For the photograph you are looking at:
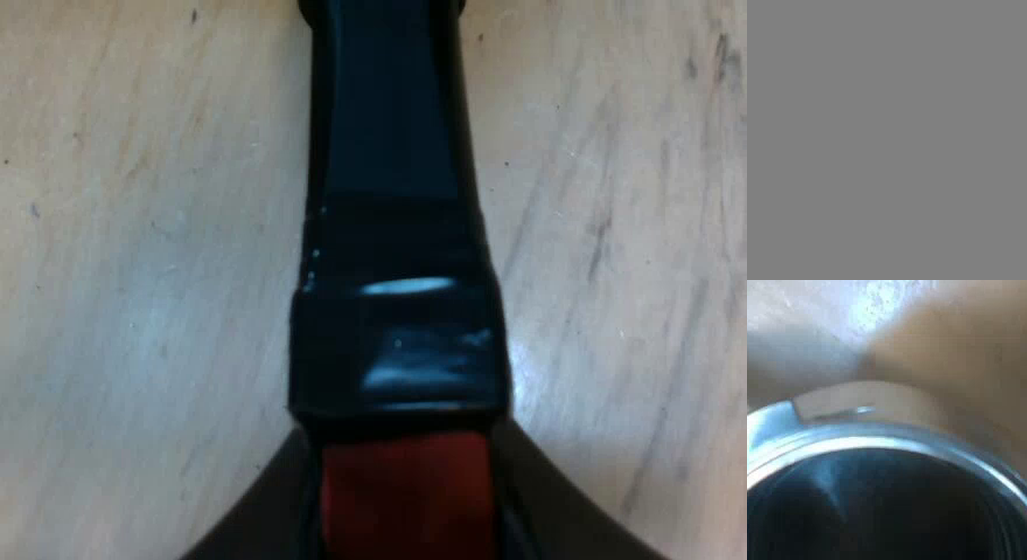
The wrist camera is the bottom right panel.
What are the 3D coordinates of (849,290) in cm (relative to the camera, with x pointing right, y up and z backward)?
(-0.9, 3.2, -17.3)

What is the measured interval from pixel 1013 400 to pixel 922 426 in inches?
3.39

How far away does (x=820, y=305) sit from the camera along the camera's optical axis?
0.175 m

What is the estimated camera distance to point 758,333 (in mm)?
179

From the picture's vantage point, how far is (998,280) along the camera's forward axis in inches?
6.60

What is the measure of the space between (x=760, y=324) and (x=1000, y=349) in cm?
6.1

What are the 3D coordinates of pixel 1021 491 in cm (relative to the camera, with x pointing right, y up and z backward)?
(1.8, -1.0, -9.4)

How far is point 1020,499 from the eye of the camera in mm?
93

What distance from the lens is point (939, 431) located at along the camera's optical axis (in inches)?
3.63

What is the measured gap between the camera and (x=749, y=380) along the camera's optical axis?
0.600 feet

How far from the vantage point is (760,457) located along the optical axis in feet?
0.298

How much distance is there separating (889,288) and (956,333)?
20mm

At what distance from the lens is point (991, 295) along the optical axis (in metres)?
0.169

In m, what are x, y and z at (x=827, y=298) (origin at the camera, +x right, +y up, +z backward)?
(-0.015, 0.030, -0.174)

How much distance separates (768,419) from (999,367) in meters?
0.091

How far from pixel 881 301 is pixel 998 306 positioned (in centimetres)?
2.8

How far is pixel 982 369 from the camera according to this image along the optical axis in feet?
0.569
